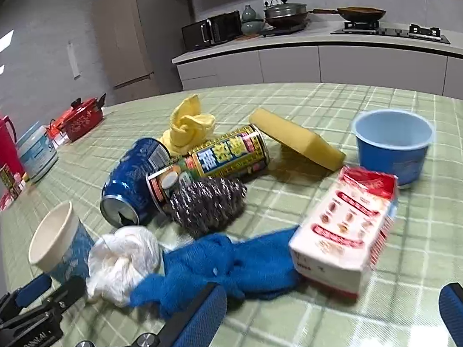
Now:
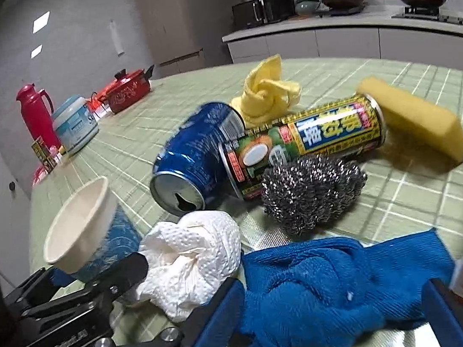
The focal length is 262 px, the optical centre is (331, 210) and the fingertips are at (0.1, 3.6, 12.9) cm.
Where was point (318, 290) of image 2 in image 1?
[193, 267]
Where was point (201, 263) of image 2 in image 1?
[135, 261]
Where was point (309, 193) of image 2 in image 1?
[200, 206]
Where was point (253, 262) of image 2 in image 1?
[167, 258]
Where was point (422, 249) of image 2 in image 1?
[283, 241]
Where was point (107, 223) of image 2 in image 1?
[71, 236]
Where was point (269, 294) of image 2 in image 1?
[169, 274]
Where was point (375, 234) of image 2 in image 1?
[252, 233]
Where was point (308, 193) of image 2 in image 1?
[199, 206]
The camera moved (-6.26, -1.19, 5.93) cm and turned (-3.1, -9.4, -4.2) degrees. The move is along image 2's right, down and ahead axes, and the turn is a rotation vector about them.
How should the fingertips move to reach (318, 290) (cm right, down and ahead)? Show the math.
In image 1: (193, 267)
Lens distortion: too large to triangulate
Depth by eye ≈ 10.9 cm
Right of the camera ≈ -0.6 cm
Down from the camera ≈ 3.5 cm
From the fingertips = (right, down, depth) - fingertips = (-0.6, 3.5, 10.9) - (0.1, 3.6, 12.9) = (-0.7, -0.1, -2.0) cm
Would closing now pinch that exact spot? yes
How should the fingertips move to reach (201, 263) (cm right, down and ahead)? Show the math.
In image 1: (135, 261)
Lens distortion: too large to triangulate
Depth by eye ≈ 14.2 cm
Right of the camera ≈ -7.9 cm
Down from the camera ≈ 3.2 cm
From the fingertips = (right, down, depth) - fingertips = (-7.9, 3.2, 14.2) - (0.1, 3.6, 12.9) = (-8.0, -0.4, 1.3) cm
Would closing now pinch that exact spot? no
